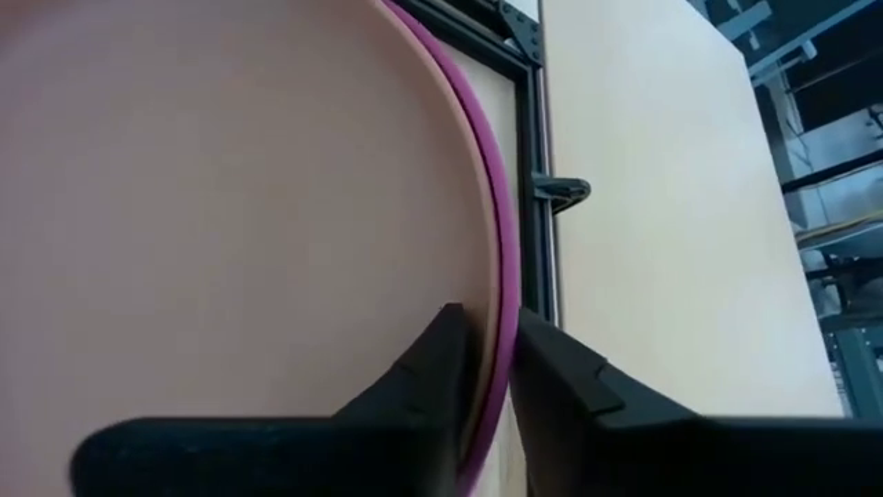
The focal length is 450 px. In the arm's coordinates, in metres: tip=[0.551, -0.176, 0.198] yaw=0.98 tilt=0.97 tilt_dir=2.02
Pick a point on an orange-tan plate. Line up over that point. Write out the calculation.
Orange-tan plate: at (236, 206)
Where the gripper would land: (272, 395)
Error right in the image ~ -0.054 m
Error up in the image ~ 0.042 m
Image right, in the arm's axes = (cos(yaw), sin(yaw)) = (cos(0.98), sin(0.98)) = (0.557, 0.830)
Image up, in the arm's axes = (-sin(yaw), cos(yaw)) = (-0.830, 0.557)
Move = error right * image right + error up * image up = -0.054 * (0.557, 0.830) + 0.042 * (-0.830, 0.557) = (-0.065, -0.021) m
New position = tip + move = (0.551, -0.176) + (-0.065, -0.021) = (0.486, -0.197) m
Distance to move = sqrt((-0.065)**2 + (-0.021)**2) = 0.068 m
Lined up already (within 0.02 m)? 0.068 >= 0.02, so no
